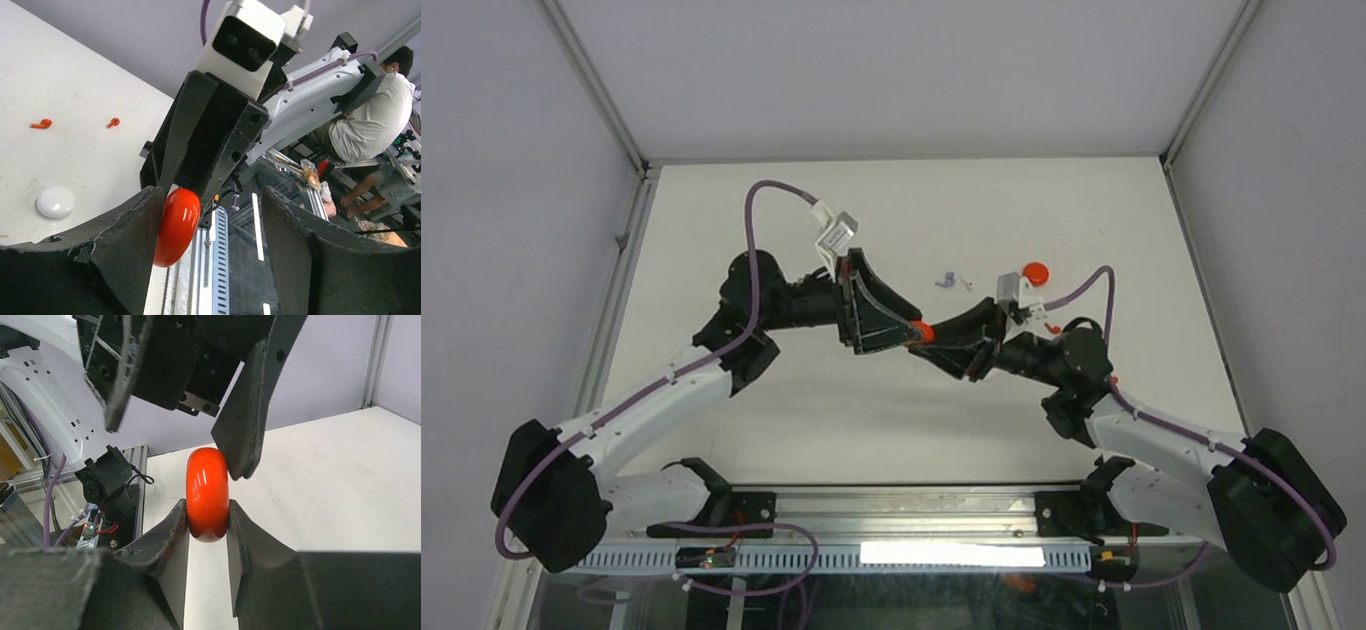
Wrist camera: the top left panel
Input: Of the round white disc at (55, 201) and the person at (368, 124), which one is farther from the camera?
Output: Looks like the person.
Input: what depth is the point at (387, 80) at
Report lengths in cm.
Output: Estimated at 152.4 centimetres.
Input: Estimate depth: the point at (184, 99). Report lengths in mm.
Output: The point at (184, 99) sits about 188 millimetres away.
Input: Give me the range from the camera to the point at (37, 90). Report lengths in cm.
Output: It's roughly 47.0 centimetres from the lens.
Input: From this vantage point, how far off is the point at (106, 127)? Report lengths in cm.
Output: About 51.8 centimetres from the camera.
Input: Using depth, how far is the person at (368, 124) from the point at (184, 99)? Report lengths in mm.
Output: About 1750 millimetres.
